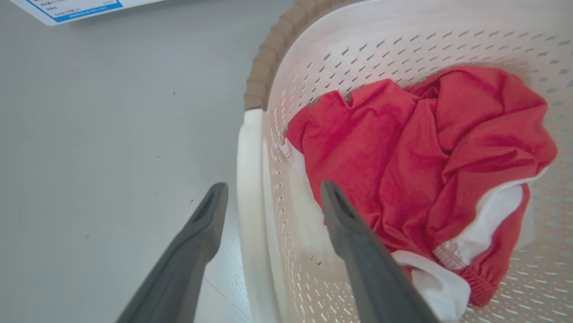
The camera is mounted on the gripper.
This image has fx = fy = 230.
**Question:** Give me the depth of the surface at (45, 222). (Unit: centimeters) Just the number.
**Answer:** 22.8

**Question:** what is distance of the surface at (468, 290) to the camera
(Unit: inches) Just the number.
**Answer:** 6.2

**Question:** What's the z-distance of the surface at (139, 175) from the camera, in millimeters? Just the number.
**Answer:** 242

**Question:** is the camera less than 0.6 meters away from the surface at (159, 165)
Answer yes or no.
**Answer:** yes

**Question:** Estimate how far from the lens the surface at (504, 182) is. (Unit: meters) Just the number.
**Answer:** 0.163

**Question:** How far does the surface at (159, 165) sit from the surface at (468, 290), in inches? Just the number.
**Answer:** 11.1

